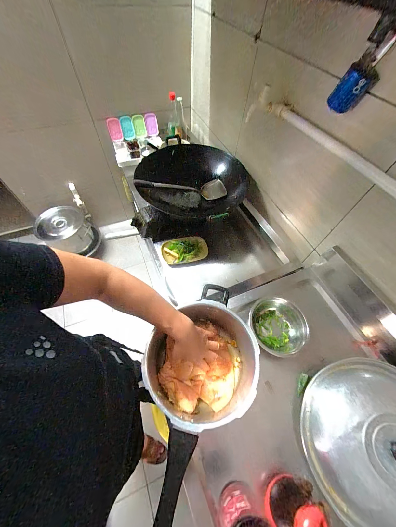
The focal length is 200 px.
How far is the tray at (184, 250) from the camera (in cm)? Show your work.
Endpoints: (162, 255), (208, 246)
Physical size ≈ 20.5 cm
Apparent size = √((208 - 162)² + (255 - 246)²) = 47 px
Distance = focal length × physical size / apparent size = 200 × 20.5 / 47 = 87.2 cm
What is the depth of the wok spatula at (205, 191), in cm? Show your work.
Endpoints: (135, 185), (223, 184)
Physical size ≈ 37.6 cm
Apparent size = √((223 - 135)² + (185 - 184)²) = 88 px
Distance = focal length × physical size / apparent size = 200 × 37.6 / 88 = 85.5 cm
